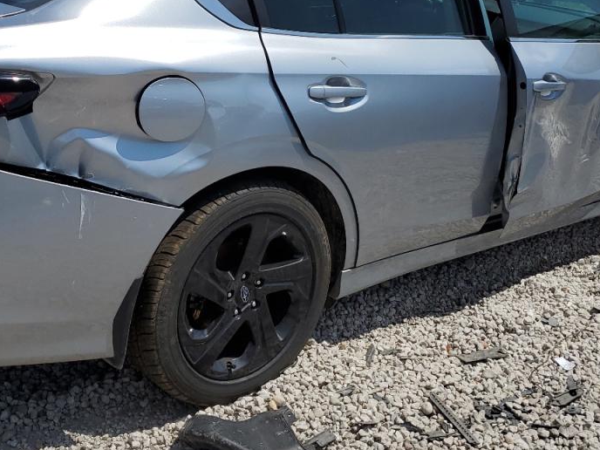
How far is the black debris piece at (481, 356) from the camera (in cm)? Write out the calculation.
Opposite edges: (459, 361), (504, 350)
Actual size ~ 17.8 cm
Apparent size = sqrt((504 - 459)**2 + (361 - 350)**2) = 46 px
Focal length ~ 880 px
Distance = focal length * actual size / apparent size = 880 * 17.8 / 46 = 340.5 cm
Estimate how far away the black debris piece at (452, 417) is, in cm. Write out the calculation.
Opposite edges: (428, 394), (477, 445)
Actual size ~ 23.8 cm
Apparent size = sqrt((477 - 428)**2 + (445 - 394)**2) = 71 px
Distance = focal length * actual size / apparent size = 880 * 23.8 / 71 = 295.0 cm
